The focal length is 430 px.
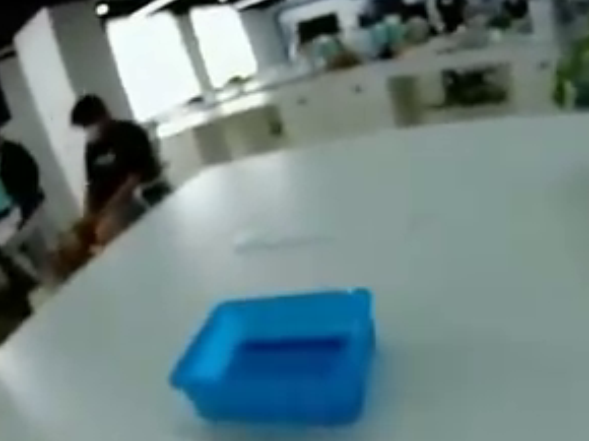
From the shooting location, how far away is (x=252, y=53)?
575.4cm

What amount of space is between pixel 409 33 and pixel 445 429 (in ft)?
17.666

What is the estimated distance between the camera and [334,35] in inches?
194.34

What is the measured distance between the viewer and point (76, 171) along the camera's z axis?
12.131 ft

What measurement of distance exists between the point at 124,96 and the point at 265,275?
400.8 cm

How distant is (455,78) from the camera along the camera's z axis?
4.285m

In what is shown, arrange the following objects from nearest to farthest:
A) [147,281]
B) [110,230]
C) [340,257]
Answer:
1. [340,257]
2. [147,281]
3. [110,230]

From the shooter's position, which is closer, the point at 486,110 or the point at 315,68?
the point at 486,110

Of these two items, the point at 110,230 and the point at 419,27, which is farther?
the point at 419,27

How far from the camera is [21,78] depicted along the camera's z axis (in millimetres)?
3660

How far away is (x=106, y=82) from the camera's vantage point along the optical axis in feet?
12.242

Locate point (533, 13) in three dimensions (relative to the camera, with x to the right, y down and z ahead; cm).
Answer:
(161.6, -155.7, 248.5)

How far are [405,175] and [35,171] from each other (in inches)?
89.59

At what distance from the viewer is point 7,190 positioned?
6.113ft

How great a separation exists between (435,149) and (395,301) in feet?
1.722

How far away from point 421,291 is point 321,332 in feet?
0.391

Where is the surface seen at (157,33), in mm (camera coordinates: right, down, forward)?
(-1812, -2451, 5044)

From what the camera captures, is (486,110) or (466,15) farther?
(466,15)

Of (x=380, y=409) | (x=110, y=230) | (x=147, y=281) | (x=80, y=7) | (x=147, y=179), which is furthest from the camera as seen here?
(x=80, y=7)

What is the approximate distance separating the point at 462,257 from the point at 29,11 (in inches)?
164.17

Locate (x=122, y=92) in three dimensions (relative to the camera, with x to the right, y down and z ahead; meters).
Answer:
(-1.717, -1.303, 3.936)

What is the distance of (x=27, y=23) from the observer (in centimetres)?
312.5

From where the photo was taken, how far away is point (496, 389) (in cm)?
29.3
